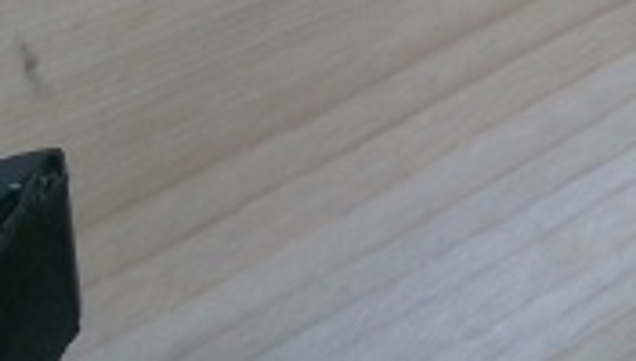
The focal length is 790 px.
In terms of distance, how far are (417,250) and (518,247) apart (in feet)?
0.060

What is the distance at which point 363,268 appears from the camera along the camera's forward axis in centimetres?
14.1

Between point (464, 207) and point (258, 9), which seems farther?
point (258, 9)

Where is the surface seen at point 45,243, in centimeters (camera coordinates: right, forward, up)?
(-3.0, 8.6, -0.7)

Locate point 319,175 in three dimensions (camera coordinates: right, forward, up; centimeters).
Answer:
(0.0, 15.0, 0.1)

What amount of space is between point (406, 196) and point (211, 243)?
0.122 feet

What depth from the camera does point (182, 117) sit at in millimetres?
157

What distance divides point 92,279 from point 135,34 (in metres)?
0.055

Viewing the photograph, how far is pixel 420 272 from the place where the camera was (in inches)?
5.52

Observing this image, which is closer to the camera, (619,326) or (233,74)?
(619,326)

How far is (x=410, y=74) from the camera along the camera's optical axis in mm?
160

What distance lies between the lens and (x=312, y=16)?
16.8 cm

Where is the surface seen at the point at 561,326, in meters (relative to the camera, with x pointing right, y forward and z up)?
(0.042, 0.135, -0.025)

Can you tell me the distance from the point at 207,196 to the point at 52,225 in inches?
2.44

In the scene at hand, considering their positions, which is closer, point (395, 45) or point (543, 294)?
point (543, 294)

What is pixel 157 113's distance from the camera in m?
0.158

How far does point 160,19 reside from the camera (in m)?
0.169

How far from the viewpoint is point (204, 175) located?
0.151m

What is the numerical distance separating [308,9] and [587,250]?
76 mm

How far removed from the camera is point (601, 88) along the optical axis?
156 mm

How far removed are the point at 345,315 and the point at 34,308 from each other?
6.4 cm
